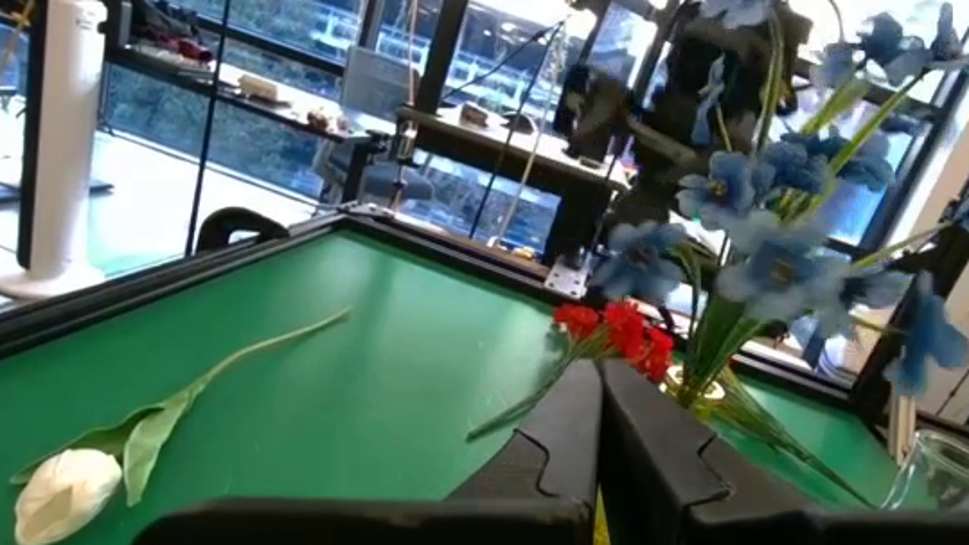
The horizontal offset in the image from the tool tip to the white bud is 21 cm to the left.
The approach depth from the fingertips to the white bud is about 11 cm.
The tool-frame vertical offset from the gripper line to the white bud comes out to 11 cm down.
